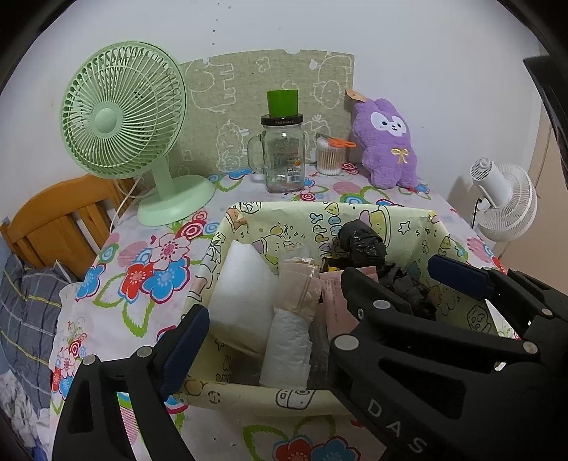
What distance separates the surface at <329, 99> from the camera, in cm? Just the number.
39.6

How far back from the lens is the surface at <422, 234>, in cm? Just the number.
18.2

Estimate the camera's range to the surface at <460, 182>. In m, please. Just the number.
0.580

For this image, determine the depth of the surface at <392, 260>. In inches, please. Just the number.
8.1

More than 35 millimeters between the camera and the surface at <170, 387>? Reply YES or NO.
YES

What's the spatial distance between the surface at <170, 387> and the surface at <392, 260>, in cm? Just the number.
21.4

